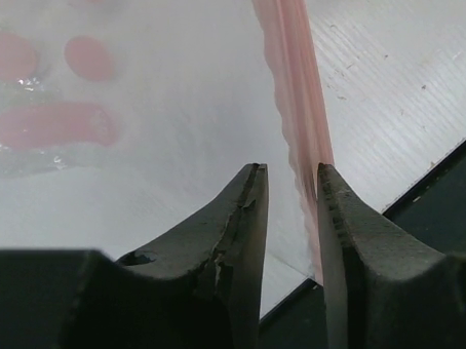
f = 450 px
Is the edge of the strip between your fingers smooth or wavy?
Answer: Wavy along one side
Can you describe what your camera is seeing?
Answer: Two dark gripper fingers are at the edge of a thin whitish sheet or bag that has a pink strip and pink patches, with a pale surface and a dark area beyond it.
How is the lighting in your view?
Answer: The lighting is rather dim, with the gripper looking very dark.
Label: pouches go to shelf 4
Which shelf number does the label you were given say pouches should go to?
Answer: Shelf 4
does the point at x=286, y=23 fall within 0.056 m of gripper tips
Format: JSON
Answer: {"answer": false}
